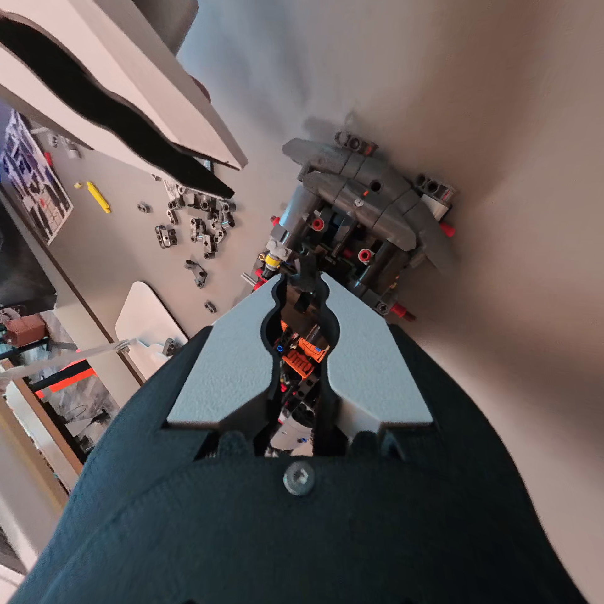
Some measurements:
State how much farther from the camera the spot at 493,375 is than the spot at 468,17. (Unit: cm)
4.3 cm

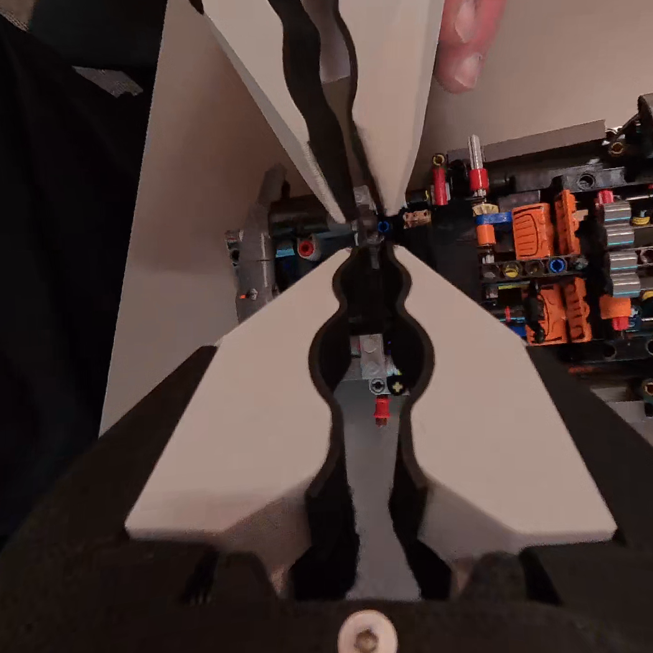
State how much farther from the camera the spot at 424,582 is than the spot at 236,524. (Unit: cm)
15.4 cm

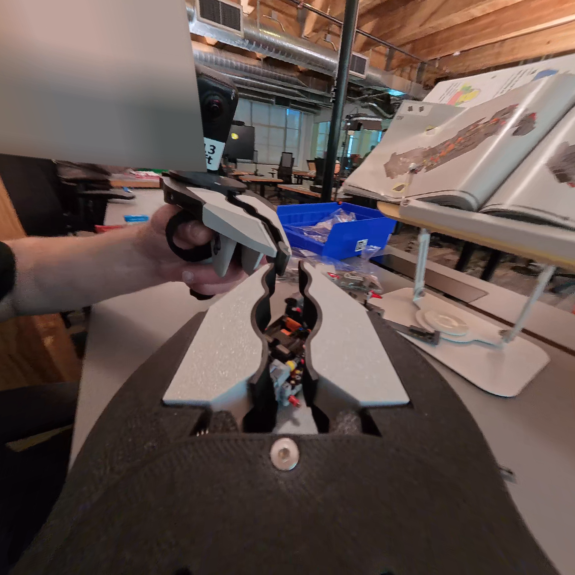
State how much farther from the camera the spot at 72,203 is than the spot at 67,340. (Unit: cm)
80.5 cm

